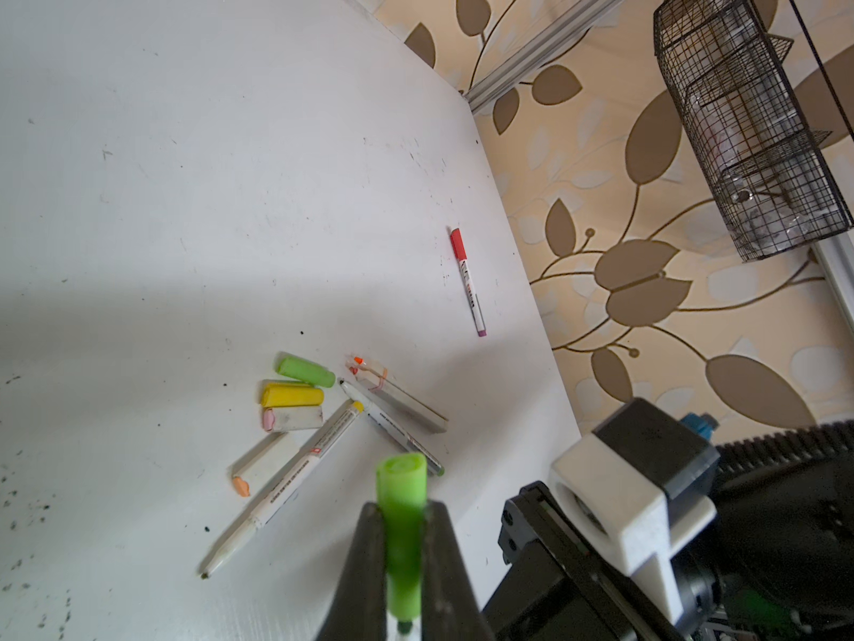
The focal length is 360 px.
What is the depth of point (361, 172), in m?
0.375
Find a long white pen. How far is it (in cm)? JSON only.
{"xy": [268, 506], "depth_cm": 19.7}
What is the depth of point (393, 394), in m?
0.295
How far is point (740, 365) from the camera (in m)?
0.590
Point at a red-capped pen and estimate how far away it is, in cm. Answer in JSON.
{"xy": [457, 236], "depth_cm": 48.7}
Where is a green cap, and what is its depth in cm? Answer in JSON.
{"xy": [403, 470], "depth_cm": 8.7}
